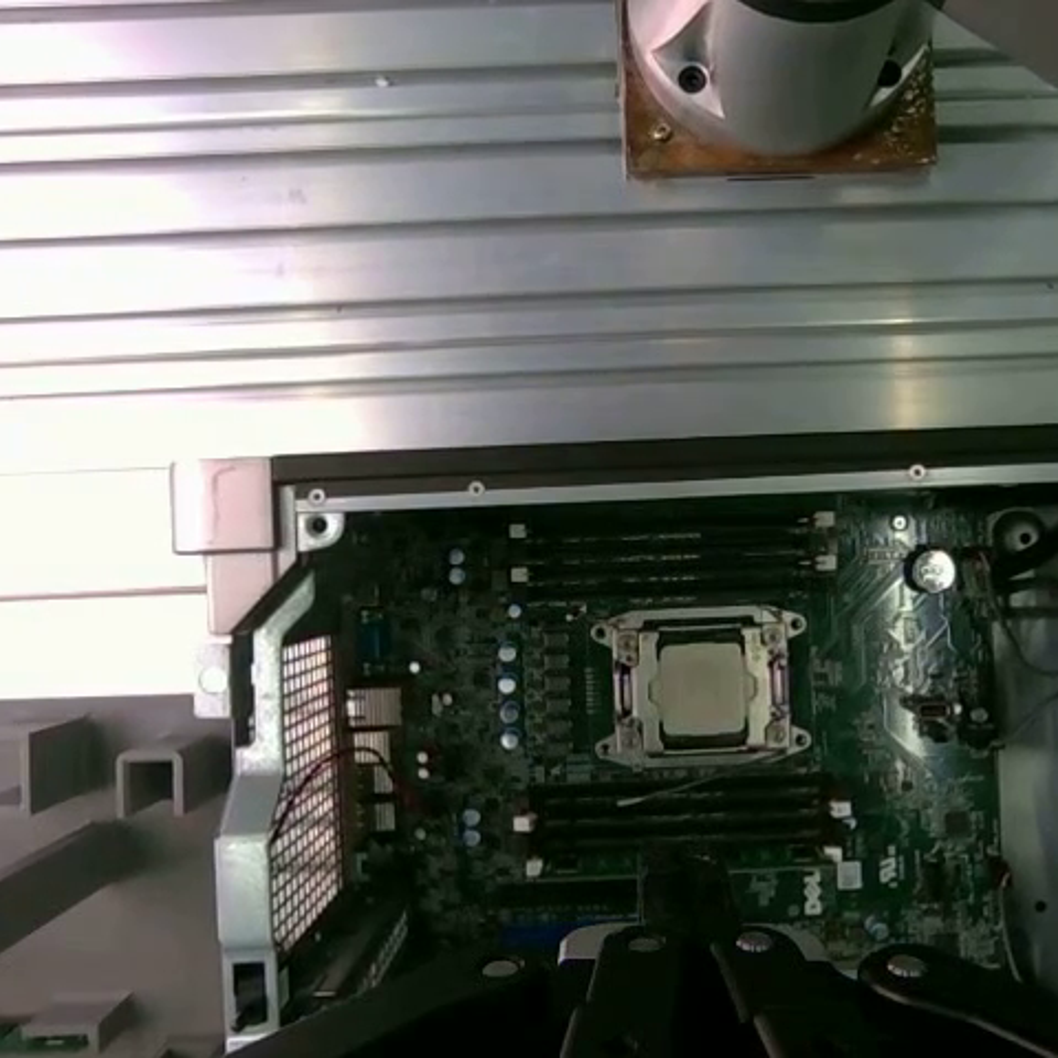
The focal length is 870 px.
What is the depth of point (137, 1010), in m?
0.421
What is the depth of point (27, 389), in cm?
44.0
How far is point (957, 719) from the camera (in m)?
0.419
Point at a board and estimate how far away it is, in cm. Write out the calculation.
Location: (854, 838)
Edge pixels: (378, 750), (993, 726)
Span in pixels = sqrt((993 - 378)**2 + (750 - 726)**2) = 615 px
Actual span ~ 29.0 cm
Distance = focal length * actual span / span in pixels = 870 * 29.0 / 615 = 41.0 cm
